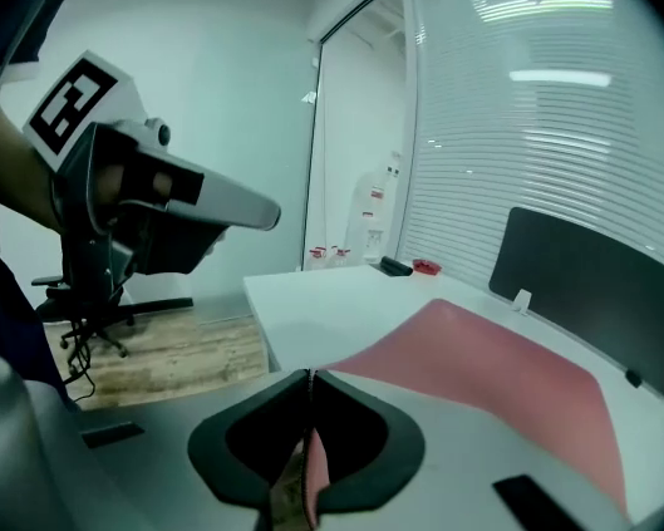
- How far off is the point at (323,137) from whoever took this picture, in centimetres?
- 162.2 centimetres
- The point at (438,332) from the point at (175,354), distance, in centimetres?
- 145.7 centimetres
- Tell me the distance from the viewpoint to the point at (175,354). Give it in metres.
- 0.942 metres
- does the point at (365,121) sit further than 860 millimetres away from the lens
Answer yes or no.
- yes
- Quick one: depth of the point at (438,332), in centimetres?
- 27.2 centimetres
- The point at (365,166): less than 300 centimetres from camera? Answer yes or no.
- yes
